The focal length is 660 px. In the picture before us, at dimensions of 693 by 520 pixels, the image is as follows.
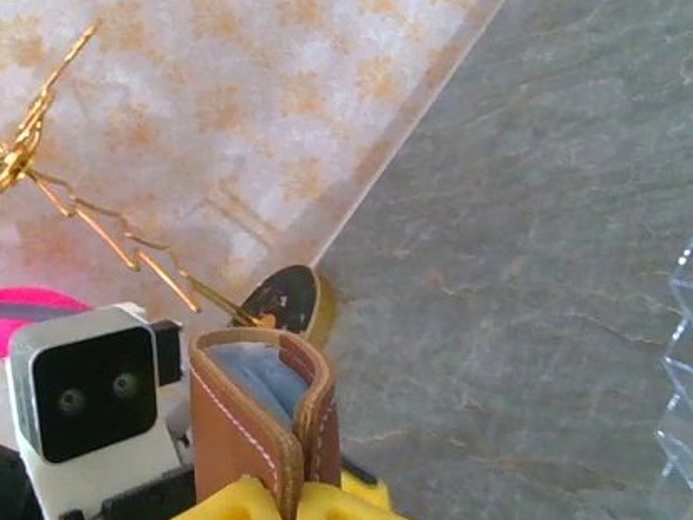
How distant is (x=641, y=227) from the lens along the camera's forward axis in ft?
1.361

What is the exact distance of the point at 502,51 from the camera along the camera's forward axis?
2.139 ft

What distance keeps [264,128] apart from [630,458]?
505 millimetres

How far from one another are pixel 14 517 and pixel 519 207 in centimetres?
39.3

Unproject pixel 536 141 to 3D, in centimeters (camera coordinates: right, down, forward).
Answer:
(15.0, -9.4, 53.6)

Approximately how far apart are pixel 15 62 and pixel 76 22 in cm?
6.8

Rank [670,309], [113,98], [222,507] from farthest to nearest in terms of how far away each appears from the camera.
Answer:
1. [113,98]
2. [670,309]
3. [222,507]

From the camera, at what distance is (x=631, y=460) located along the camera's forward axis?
1.104 ft

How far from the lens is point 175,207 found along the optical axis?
0.692 m

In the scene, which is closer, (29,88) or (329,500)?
(329,500)

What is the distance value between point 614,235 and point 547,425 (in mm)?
130

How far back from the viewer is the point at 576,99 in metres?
0.531

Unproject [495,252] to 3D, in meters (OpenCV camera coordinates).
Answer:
(0.110, -0.005, 0.496)

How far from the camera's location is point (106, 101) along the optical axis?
635 millimetres

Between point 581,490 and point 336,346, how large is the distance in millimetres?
265

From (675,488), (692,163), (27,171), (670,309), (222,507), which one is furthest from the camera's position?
(27,171)

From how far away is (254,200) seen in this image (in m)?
0.729

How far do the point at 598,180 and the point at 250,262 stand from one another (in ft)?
1.320

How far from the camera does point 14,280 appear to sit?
0.632m

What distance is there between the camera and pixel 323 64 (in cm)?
72.6

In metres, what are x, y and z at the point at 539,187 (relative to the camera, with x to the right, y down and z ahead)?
(0.143, -0.054, 0.502)

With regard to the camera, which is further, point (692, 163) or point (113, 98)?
point (113, 98)
